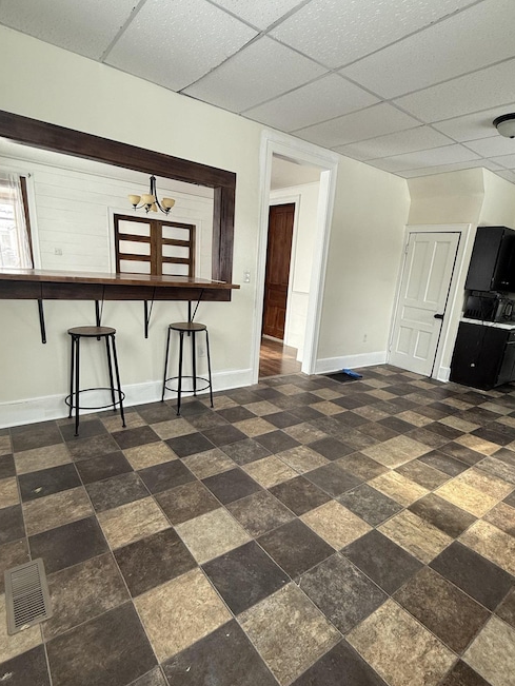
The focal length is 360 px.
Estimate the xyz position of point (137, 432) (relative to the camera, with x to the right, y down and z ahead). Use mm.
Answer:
(-980, 753, 2957)

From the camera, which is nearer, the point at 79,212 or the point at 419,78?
the point at 419,78

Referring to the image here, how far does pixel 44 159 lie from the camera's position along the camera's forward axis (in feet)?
18.4

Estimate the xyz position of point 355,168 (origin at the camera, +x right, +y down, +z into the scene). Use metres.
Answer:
(1.26, -2.18, 4.66)

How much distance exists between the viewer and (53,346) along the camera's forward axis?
3023mm

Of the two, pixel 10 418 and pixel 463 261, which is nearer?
pixel 10 418

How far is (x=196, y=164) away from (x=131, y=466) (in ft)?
8.76

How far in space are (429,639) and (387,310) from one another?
4.79 meters

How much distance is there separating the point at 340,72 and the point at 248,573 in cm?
319

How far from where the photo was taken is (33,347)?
2935 mm

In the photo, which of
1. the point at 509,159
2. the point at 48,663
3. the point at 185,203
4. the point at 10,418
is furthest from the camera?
the point at 185,203

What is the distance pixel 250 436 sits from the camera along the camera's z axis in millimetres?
2995

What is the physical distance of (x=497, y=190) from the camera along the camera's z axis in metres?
4.68

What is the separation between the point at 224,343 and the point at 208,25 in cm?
254

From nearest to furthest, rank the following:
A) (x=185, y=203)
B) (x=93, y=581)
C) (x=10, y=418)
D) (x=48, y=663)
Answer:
(x=48, y=663) → (x=93, y=581) → (x=10, y=418) → (x=185, y=203)

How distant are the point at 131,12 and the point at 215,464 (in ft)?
9.22

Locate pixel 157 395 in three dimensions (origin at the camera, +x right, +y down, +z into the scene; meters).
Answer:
(-1.00, 0.55, 3.64)

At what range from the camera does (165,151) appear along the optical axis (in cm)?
328

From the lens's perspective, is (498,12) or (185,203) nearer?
(498,12)

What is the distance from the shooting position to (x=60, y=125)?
282cm

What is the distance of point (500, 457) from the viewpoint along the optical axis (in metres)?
2.86

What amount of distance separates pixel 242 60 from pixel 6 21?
4.87 feet

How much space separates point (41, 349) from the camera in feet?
9.75
